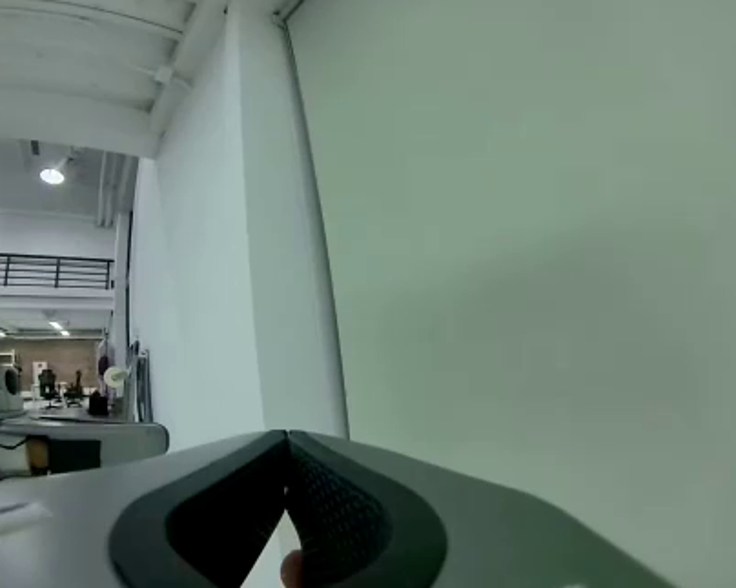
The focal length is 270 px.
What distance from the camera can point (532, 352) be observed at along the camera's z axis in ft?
1.20

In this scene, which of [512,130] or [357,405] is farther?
[357,405]

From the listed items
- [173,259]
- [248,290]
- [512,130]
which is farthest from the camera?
[173,259]

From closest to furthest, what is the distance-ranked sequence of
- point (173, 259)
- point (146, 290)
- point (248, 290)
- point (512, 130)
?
point (512, 130) < point (248, 290) < point (173, 259) < point (146, 290)

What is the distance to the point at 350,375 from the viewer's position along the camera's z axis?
0.56 metres

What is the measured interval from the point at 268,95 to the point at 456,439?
89.9 cm

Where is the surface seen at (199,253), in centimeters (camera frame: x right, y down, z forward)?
(-46.5, -11.8, 66.6)

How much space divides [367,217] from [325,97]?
0.39 metres

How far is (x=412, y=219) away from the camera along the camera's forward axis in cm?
48.9

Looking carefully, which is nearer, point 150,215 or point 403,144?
point 403,144

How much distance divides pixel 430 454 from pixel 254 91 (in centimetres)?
91.4

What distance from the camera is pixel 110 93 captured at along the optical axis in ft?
3.03

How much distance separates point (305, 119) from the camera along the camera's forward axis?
71.7cm

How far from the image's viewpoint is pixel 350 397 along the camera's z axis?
55.2cm

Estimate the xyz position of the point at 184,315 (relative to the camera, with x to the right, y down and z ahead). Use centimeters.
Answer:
(-57.0, 6.8, 73.1)

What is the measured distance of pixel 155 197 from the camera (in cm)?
113.0

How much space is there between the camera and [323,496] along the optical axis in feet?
0.25

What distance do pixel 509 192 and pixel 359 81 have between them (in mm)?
447

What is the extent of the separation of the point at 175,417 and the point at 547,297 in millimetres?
1160

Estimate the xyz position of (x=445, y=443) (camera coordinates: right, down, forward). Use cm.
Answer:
(13.6, 24.1, 42.8)

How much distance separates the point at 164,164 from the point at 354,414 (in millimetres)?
1440

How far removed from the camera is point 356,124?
1.881ft

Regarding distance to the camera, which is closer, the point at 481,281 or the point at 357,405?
the point at 481,281
